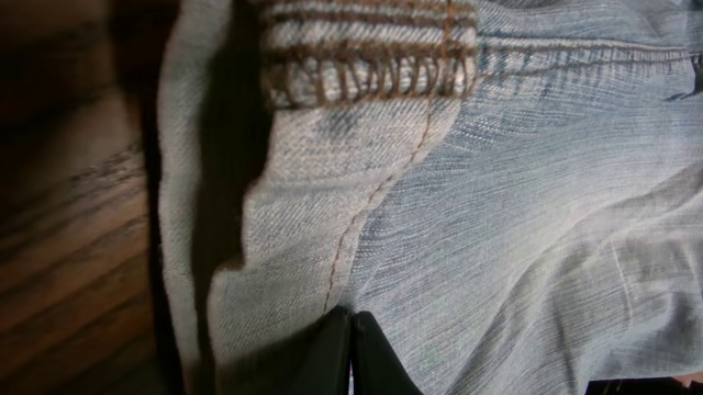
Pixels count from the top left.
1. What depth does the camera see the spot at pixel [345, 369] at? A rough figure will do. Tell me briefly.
The camera sees the spot at pixel [345, 369] at a depth of 0.07 m.
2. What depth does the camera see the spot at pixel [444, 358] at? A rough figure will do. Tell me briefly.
The camera sees the spot at pixel [444, 358] at a depth of 0.13 m.
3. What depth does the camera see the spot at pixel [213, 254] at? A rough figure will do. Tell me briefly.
The camera sees the spot at pixel [213, 254] at a depth of 0.07 m.
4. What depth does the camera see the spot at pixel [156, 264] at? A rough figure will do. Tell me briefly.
The camera sees the spot at pixel [156, 264] at a depth of 0.07 m.
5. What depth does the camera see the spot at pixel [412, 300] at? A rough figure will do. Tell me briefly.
The camera sees the spot at pixel [412, 300] at a depth of 0.12 m.
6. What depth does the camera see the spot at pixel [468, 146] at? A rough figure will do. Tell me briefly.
The camera sees the spot at pixel [468, 146] at a depth of 0.12 m.
